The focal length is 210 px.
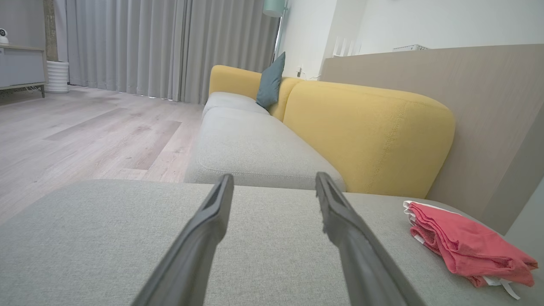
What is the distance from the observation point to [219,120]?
1.13 meters

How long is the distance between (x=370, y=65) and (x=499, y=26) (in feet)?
1.86

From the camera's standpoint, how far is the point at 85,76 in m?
3.08

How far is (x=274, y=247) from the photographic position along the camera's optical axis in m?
0.31

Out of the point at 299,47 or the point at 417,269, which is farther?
the point at 299,47

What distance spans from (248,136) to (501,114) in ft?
2.86

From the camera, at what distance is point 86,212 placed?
1.045 ft

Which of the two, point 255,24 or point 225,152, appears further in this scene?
point 255,24

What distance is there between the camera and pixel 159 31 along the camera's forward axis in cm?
311.2

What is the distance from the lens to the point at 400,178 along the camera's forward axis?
0.73 m

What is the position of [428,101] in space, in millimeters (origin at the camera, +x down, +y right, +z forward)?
(-174, 528, 701)

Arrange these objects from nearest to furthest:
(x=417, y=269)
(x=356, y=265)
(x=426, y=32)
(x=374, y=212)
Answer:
(x=356, y=265)
(x=417, y=269)
(x=374, y=212)
(x=426, y=32)

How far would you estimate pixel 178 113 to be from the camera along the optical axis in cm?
268.9

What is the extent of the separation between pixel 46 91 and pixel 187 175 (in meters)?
3.01

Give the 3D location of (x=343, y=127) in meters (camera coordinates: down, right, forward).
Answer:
(-0.110, 0.308, 0.907)

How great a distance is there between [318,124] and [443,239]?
2.775 feet

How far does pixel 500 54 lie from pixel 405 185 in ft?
1.71

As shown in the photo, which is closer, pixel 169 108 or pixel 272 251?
pixel 272 251

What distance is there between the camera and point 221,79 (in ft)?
9.07

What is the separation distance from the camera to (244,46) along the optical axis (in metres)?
3.47

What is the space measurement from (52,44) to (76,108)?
1.08m

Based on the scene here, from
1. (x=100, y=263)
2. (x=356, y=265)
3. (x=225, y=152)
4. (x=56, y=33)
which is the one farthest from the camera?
(x=56, y=33)

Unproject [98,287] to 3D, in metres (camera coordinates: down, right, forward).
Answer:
(0.146, -0.188, 0.214)
